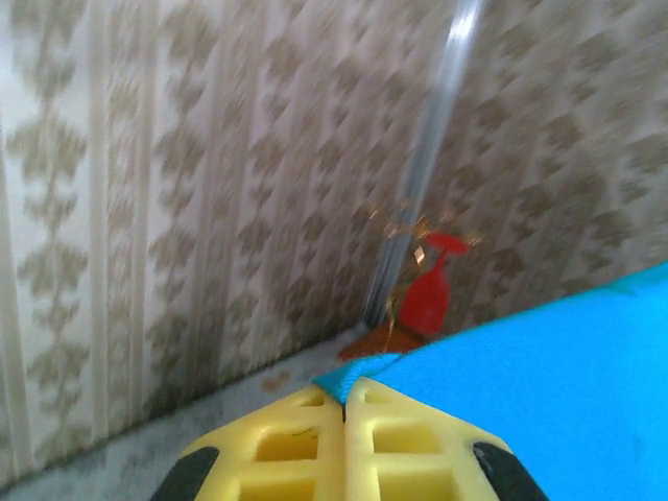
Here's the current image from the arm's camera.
**Which object, pixel (114, 123) or pixel (496, 139), has more distance to the camera?**
pixel (496, 139)

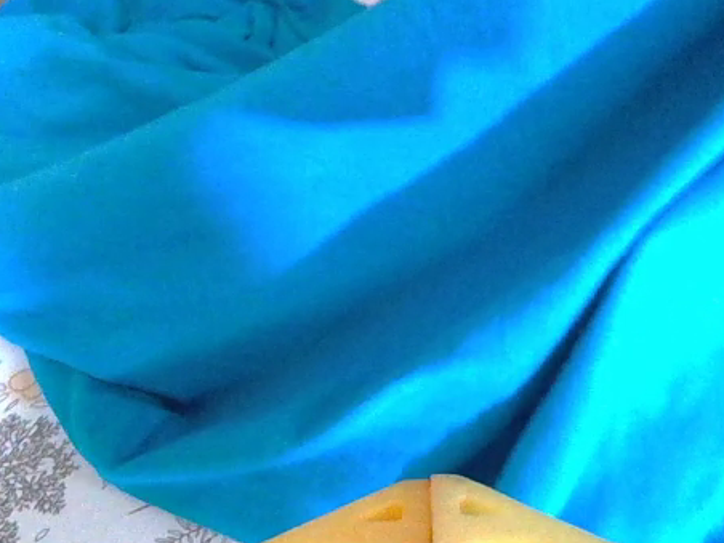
**Which object, pixel (316, 537) or pixel (98, 125), has more distance to the camera?**
pixel (98, 125)

